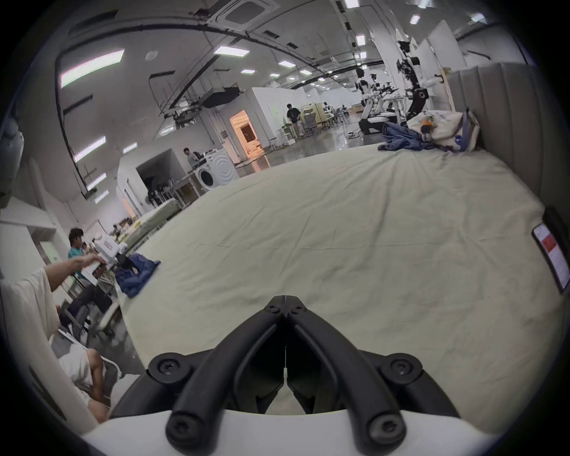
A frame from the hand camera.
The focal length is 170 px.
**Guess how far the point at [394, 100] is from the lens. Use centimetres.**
around 230.2 cm

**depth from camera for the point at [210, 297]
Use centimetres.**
around 29.9 cm

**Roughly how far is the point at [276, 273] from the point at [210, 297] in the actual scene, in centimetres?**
around 14.5 cm

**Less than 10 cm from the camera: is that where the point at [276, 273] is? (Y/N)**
N

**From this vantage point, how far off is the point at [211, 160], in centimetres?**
around 280.8 cm

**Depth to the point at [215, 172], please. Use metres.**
around 2.896 m

